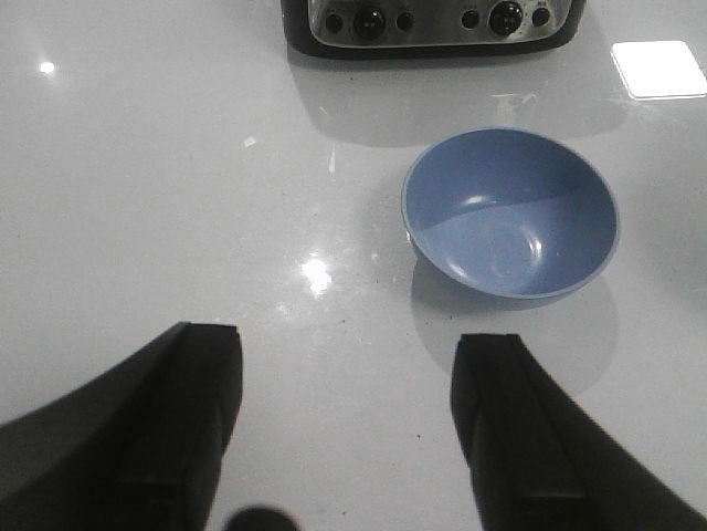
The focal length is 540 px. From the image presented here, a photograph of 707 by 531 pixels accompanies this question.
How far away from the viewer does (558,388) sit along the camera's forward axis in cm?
9.5

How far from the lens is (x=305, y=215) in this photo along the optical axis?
1.355ft

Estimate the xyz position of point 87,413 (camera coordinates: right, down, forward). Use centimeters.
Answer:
(-3.9, 2.5, 8.0)

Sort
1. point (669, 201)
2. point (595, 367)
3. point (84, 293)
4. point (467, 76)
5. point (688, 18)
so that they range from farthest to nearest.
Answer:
point (688, 18) > point (467, 76) > point (669, 201) > point (84, 293) > point (595, 367)

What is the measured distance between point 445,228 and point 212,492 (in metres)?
0.319

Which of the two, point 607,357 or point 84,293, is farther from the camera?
point 84,293

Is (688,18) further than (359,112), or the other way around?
(688,18)

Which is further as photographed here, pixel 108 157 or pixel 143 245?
pixel 108 157

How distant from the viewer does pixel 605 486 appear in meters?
0.074

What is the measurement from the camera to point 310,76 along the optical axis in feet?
1.644

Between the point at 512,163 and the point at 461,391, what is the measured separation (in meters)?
0.313

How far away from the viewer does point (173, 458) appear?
0.080 metres

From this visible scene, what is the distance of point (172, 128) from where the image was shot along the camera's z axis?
18.33 inches

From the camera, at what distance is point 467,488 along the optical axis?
0.306 m

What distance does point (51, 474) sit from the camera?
6.8cm

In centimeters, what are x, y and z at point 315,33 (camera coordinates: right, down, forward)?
(-3.4, -18.0, 47.4)

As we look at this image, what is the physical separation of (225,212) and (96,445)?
13.78 inches

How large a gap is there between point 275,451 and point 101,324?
0.148 m

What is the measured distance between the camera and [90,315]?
36.8cm

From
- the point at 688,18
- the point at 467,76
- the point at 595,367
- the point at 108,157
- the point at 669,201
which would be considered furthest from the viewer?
the point at 688,18

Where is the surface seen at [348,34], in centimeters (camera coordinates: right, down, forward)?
(-0.5, -17.8, 47.2)

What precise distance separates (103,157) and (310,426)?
0.282 meters

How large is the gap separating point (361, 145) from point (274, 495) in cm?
27.1
